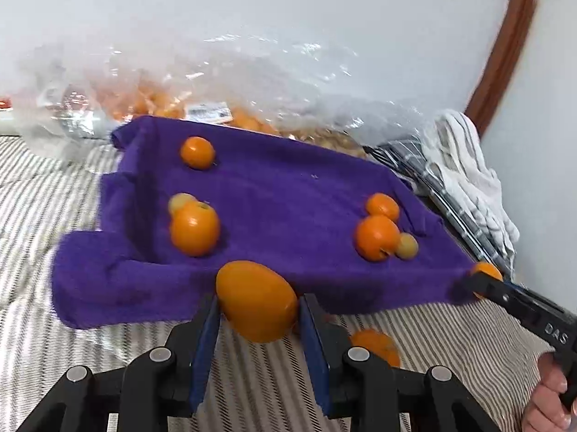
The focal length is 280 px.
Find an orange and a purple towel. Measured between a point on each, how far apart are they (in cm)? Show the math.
Orange: pixel (258, 303), depth ≈ 11.1 cm
Purple towel: pixel (289, 203), depth ≈ 27.8 cm
Difference across the image ≈ 6.2 cm
Depth difference = 27.8 − 11.1 = 16.7 cm
Distance = √(difference across the image² + depth difference²) = √(6.2² + 16.7²) = 17.8 cm
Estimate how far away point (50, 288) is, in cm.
11.7
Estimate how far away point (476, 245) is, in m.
0.334
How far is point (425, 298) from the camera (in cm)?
22.2
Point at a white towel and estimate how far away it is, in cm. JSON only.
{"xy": [452, 151], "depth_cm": 39.2}
